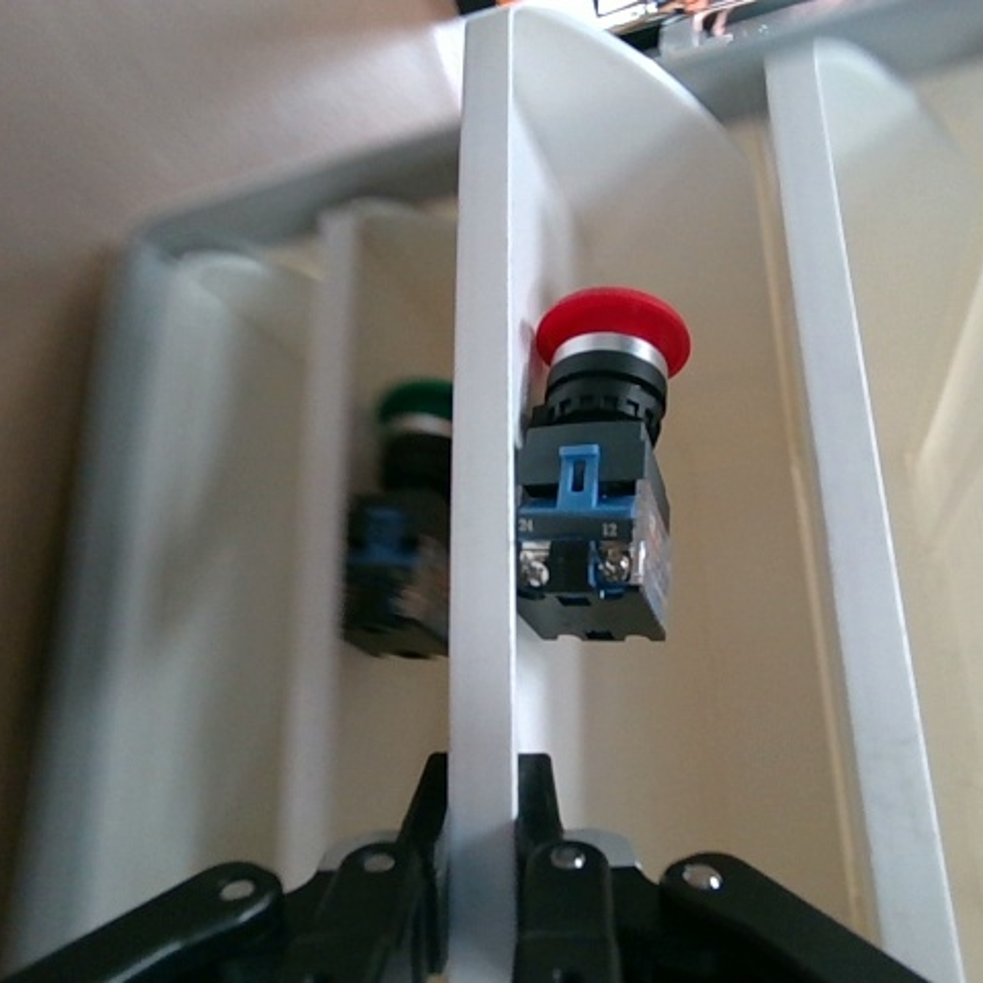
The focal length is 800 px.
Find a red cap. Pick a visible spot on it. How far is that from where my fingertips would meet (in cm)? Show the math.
Where the fingertips would meet: at (491, 800), depth ~ 16.4 cm
Red cap: at (601, 308), depth ~ 17.2 cm
Forward = object depth - fingertip depth = 17.2 - 16.4 = 0.8 cm
Right of the fingertips ~ 2.3 cm
Down from the fingertips ~ -10.4 cm
Straight-line distance = sqrt(forward**2 + right**2 + down**2) = sqrt(0.8**2 + 2.3**2 + (-10.4)**2) = 10.7 cm
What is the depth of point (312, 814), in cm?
19.2
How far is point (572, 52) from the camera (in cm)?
19.0
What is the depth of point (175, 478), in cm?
25.1
